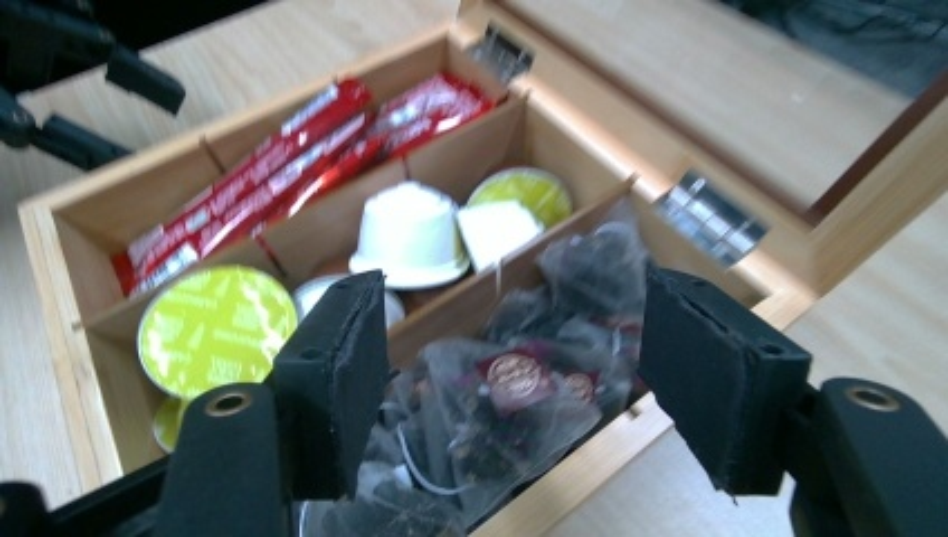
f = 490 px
Q: Starting your eye at the cup seen at [410, 240] in the image and moving it to the metal hinge seen at [705, 218], does your gaze move right or left?
(A) right
(B) left
A: (A) right
Q: The arm nudges the cup seen at [410, 240] directly toward the metal hinge seen at [705, 218]. In which image direction does the cup seen at [410, 240] move, right or left?
(A) right
(B) left
A: (A) right
